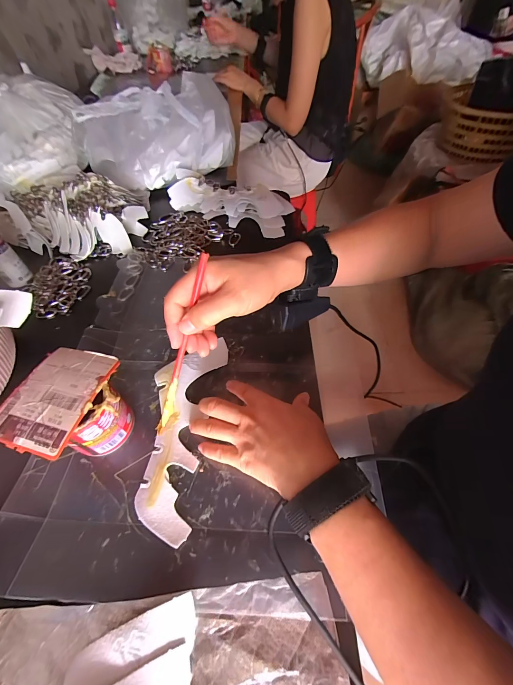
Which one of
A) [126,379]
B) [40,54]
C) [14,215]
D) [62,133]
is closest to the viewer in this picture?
[126,379]

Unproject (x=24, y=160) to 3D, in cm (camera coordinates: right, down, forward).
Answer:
(-45.3, -35.5, 56.4)

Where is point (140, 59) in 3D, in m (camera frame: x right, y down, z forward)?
(-0.517, -1.259, 1.284)

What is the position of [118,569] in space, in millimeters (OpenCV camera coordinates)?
(-116, 190, 242)

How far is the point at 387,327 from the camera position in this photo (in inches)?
47.39

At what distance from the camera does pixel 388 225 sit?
279mm

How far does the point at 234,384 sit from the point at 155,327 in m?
0.152

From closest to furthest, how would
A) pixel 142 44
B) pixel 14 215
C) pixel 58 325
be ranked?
pixel 58 325, pixel 14 215, pixel 142 44

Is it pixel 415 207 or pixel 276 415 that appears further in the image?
pixel 415 207

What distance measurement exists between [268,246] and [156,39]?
5.432 feet

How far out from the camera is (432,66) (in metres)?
1.984

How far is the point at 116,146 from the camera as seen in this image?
62.7 cm

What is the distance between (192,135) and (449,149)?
1.553 metres

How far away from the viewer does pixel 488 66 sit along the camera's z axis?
1.323m

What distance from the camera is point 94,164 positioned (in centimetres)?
61.2

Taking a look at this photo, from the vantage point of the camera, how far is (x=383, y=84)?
2.009 meters

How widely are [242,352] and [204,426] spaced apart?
116 millimetres

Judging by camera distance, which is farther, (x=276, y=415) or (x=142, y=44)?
(x=142, y=44)

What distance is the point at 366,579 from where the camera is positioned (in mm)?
173

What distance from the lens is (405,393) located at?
1.120 metres

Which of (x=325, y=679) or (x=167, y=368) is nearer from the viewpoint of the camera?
(x=325, y=679)

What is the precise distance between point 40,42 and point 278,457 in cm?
145.6

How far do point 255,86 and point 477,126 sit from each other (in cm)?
112.7
